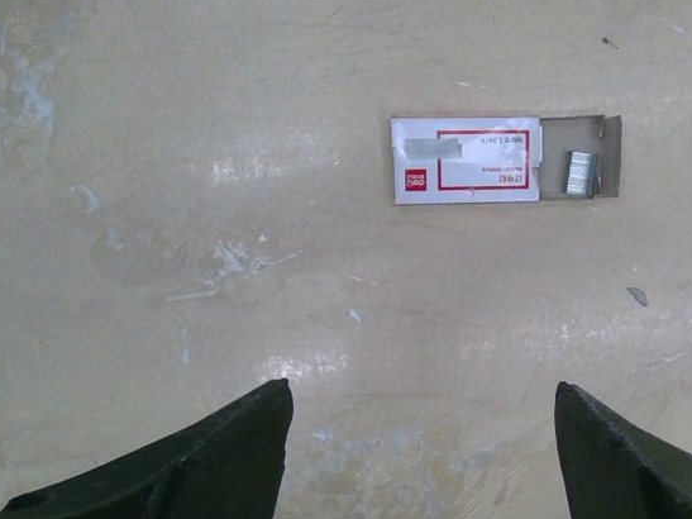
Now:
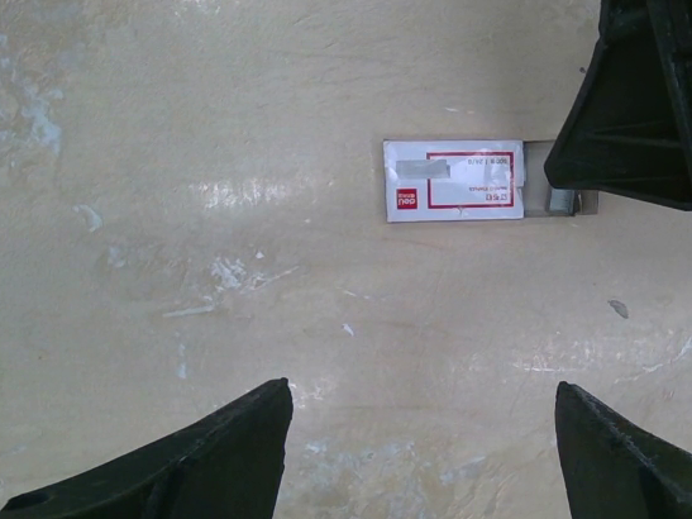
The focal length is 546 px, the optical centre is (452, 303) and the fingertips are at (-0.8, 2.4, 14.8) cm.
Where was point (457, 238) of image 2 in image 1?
[468, 221]
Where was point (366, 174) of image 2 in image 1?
[373, 153]
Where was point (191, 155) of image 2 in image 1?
[190, 132]
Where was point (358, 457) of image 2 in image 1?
[365, 445]
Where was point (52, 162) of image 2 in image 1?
[46, 140]
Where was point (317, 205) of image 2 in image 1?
[322, 186]
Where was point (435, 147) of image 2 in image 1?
[446, 125]
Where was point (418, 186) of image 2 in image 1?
[427, 167]
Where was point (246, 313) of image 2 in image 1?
[249, 298]
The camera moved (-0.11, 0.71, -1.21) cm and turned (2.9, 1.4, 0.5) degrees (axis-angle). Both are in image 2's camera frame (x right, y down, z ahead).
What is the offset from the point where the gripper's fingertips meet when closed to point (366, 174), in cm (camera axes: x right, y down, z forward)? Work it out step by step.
Match in image 1: (373, 153)
Lens distortion: small
Without the rotation = (373, 153) rotated by (-2.9, -1.4, -0.5) degrees = (359, 183)
Disparity in y = 183 - 174 = 9 px, too small to triangulate
Depth: about 27.4 cm
Right of the camera = (x - centre x) * depth / focal length = (366 - 452) * 27.4 / 546 = -4.3 cm
Down from the camera = (y - centre y) * depth / focal length = (174 - 303) * 27.4 / 546 = -6.5 cm
Offset = (right, down, depth) - fingertips = (-4.3, -6.5, 27.4) - (-0.8, 2.4, 14.8) = (-3.5, -8.9, 12.6) cm
Between the fingers? no
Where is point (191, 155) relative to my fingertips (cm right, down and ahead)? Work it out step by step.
Match in image 1: (190, 132)
Lens distortion: small
Without the rotation = (190, 132) rotated by (-2.9, -1.4, -0.5) degrees = (176, 162)
Disparity in x = 176 - 191 = -15 px
Pixels from centre = 176 - 452 = -276 px
Depth = (focal length * move right - pixels from centre * move ahead) / disparity = (546 * (-0.11) - (-276) * (-1.21)) / (-15) = (-60.06 - 333.96) / (-15) = -394.02 / (-15) = 26.3 cm
Right of the camera = (x - centre x) * depth / focal length = (191 - 452) * 26.3 / 546 = -12.6 cm
Down from the camera = (y - centre y) * depth / focal length = (155 - 303) * 26.3 / 546 = -7.1 cm
Offset = (right, down, depth) - fingertips = (-12.6, -7.1, 26.3) - (-0.8, 2.4, 14.8) = (-11.8, -9.5, 11.5) cm
Between the fingers? no
